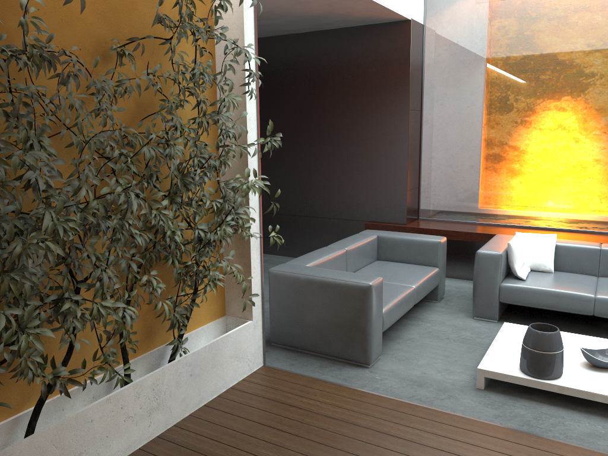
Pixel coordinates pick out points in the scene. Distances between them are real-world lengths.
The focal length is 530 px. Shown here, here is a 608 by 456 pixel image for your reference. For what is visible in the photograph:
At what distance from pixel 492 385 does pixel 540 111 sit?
3597 mm

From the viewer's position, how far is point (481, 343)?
4.38 meters

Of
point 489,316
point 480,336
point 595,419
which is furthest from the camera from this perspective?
point 489,316

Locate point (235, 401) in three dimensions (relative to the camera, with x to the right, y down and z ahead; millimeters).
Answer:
(-450, 1140, 3455)

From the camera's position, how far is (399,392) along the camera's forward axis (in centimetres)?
358

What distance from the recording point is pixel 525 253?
510cm

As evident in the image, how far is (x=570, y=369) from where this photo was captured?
11.7ft

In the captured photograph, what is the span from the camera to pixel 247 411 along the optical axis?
3326 millimetres

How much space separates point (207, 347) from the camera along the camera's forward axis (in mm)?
3403

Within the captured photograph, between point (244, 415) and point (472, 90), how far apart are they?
187 inches

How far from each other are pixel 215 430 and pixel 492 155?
469 centimetres

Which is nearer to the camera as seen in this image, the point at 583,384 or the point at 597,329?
the point at 583,384

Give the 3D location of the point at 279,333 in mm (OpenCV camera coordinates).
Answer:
(-196, 862, 4285)

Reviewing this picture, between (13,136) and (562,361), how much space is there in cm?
343

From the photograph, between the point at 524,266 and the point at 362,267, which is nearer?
the point at 524,266

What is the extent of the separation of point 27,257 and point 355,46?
5.31m

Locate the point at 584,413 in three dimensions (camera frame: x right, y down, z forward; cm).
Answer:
(175, 116, 328)

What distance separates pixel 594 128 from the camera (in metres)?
5.71

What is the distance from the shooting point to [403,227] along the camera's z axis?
6.40 meters

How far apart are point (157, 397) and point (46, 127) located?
1.63 meters

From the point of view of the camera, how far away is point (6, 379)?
252 cm

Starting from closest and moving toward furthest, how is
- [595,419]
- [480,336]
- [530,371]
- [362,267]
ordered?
[595,419] → [530,371] → [480,336] → [362,267]
